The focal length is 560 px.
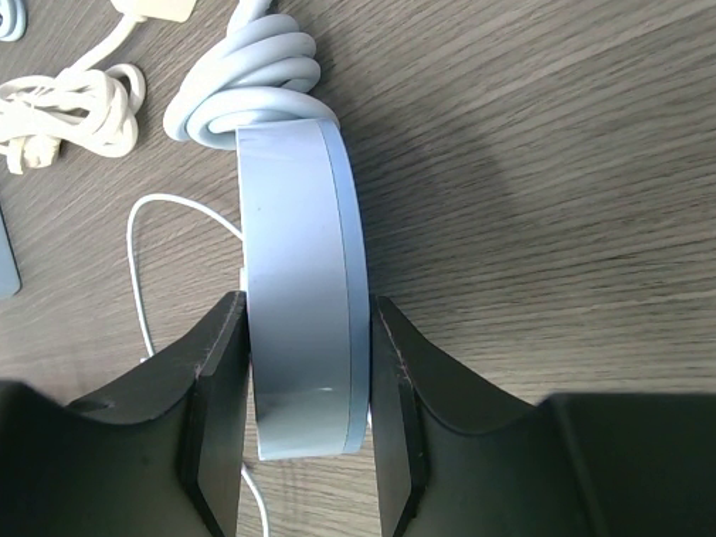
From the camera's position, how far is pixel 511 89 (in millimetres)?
157

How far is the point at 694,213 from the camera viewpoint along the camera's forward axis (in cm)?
13.5

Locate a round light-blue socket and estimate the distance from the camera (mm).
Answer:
[299, 284], 123 mm

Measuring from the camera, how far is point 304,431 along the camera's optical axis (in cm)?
13.4

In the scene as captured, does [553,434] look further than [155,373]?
No

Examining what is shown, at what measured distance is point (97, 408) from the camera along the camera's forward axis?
68mm

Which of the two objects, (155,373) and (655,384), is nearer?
(155,373)

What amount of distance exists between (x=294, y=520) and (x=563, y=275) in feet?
0.599

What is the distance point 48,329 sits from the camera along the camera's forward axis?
44.7 cm

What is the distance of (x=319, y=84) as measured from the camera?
20.3cm

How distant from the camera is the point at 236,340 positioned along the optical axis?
11.1 centimetres

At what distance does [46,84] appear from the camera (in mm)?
314

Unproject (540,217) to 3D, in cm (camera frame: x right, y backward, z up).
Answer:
(5.1, -16.0, 1.5)

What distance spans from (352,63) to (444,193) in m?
0.058

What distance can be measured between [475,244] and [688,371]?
0.211 ft

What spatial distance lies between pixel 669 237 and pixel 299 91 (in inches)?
4.70

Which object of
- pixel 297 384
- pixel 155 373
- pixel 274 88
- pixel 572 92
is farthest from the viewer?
pixel 274 88

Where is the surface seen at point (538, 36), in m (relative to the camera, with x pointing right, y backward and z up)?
(0.049, -0.150, 0.063)
